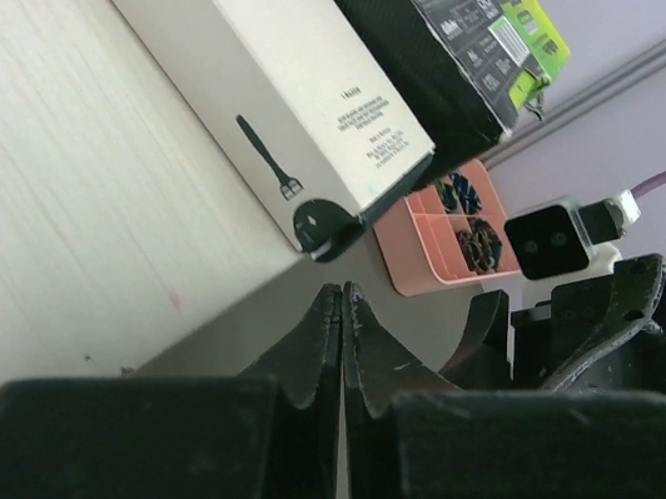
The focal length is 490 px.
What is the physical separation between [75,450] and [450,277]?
28.36 inches

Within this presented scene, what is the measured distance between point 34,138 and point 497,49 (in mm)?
179

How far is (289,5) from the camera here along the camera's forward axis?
144 millimetres

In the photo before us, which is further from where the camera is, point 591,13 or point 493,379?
point 591,13

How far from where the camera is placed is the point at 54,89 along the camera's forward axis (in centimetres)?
12.1

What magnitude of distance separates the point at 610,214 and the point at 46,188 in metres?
0.277

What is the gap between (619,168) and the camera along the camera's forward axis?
79.4 centimetres

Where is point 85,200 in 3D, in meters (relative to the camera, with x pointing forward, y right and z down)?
(0.116, -0.059, -0.012)

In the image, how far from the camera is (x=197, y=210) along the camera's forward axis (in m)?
0.135

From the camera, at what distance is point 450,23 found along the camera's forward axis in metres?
0.179

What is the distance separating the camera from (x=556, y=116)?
850 millimetres

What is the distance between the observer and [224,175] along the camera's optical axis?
0.480 ft

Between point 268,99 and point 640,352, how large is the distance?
188mm

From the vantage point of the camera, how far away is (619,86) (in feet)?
2.542

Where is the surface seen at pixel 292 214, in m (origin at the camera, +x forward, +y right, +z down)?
(0.144, -0.012, -0.010)

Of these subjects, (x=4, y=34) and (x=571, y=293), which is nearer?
(x=4, y=34)

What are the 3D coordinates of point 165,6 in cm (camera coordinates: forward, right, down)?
(13.1, -4.6, -6.7)

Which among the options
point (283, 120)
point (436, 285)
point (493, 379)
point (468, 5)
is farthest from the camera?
point (436, 285)

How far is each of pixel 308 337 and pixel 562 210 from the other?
22.3 centimetres

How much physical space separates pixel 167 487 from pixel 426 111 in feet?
0.543

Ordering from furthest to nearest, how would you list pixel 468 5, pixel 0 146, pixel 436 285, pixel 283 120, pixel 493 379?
pixel 436 285 → pixel 493 379 → pixel 468 5 → pixel 283 120 → pixel 0 146

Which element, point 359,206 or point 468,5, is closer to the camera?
point 359,206

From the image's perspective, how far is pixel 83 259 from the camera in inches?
4.34
